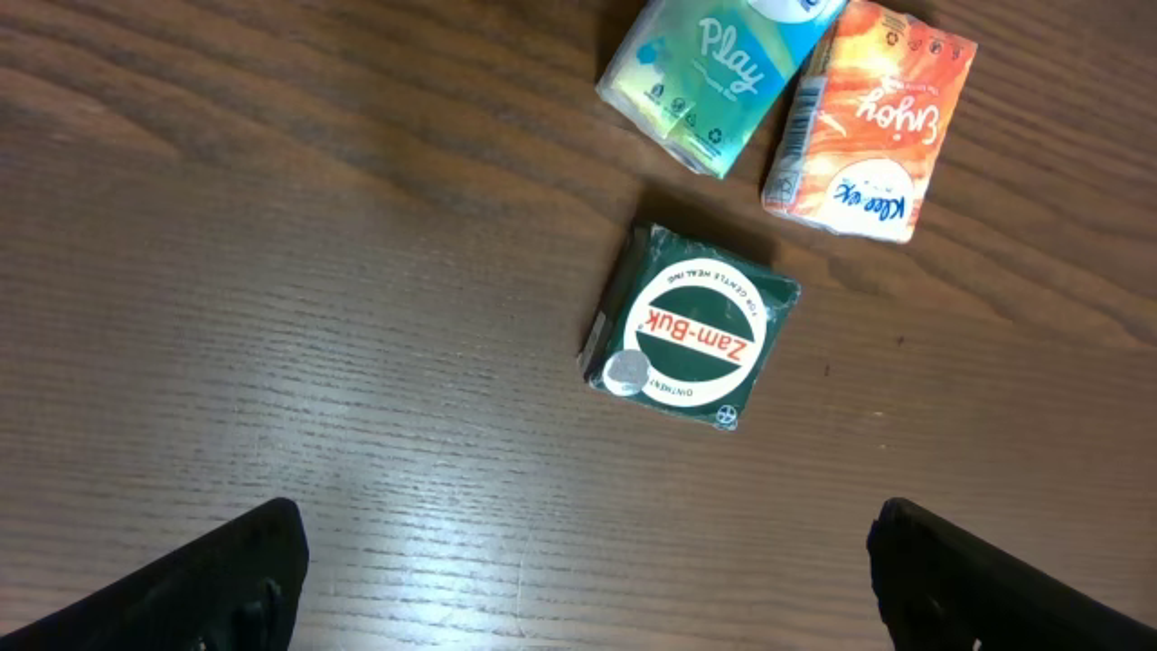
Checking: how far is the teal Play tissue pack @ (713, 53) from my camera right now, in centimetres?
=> Roughly 18.1 centimetres from the viewpoint.
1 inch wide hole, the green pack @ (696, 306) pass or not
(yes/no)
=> No.
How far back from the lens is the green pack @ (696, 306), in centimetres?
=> 20.6 centimetres or so.
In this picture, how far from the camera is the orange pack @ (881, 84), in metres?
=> Close to 0.200 metres.
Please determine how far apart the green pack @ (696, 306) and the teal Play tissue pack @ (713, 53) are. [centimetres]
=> 8.1 centimetres
